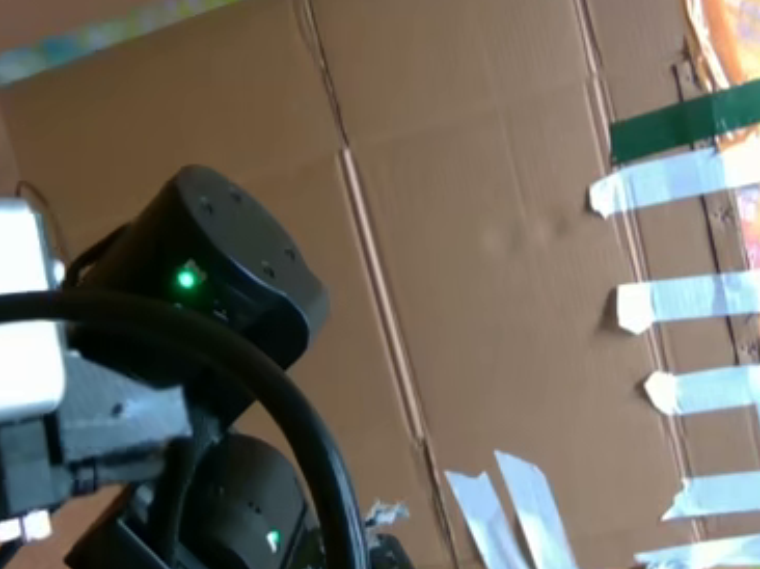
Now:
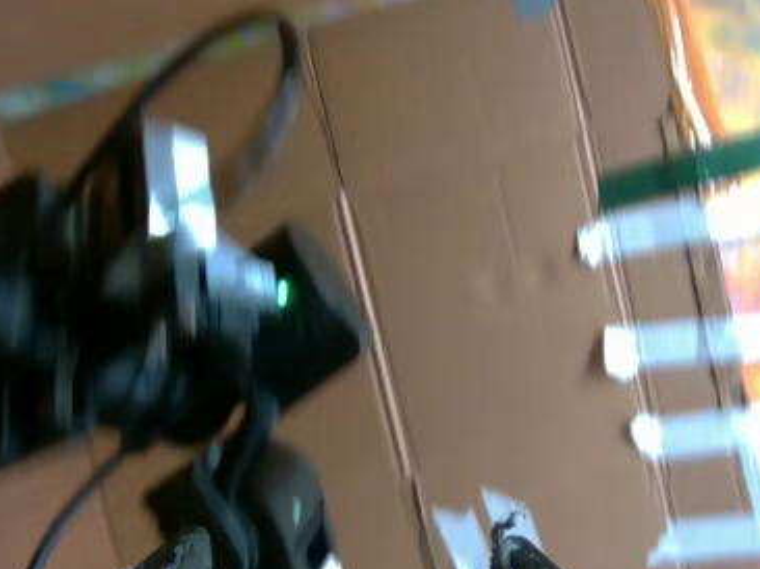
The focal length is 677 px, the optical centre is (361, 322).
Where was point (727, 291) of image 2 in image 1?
[745, 243]
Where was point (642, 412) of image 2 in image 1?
[657, 368]
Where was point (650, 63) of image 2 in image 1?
[664, 5]
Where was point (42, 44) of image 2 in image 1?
[33, 3]
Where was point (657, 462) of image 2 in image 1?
[672, 418]
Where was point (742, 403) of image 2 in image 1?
[759, 357]
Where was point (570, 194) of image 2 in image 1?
[580, 144]
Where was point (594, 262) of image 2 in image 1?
[607, 216]
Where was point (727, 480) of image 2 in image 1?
[744, 436]
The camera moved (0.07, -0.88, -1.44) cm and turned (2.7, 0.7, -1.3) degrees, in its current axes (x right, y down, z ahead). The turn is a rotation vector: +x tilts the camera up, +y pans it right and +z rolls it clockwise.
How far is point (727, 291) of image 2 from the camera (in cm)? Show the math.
In image 1: (745, 243)
Lens distortion: small
Without the rotation = (745, 243) rotated by (-2.7, -0.7, 1.3) degrees = (734, 284)
Shift in x = 734 − 727 = 7 px, too small to triangulate
Depth by eye ≈ 80.4 cm
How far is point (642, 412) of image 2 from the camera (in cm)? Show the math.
In image 1: (657, 368)
Lens distortion: small
Without the rotation = (657, 368) rotated by (-2.7, -0.7, 1.3) degrees = (647, 406)
Shift in y = 406 − 412 = -6 px, too small to triangulate
Depth by eye ≈ 83.1 cm
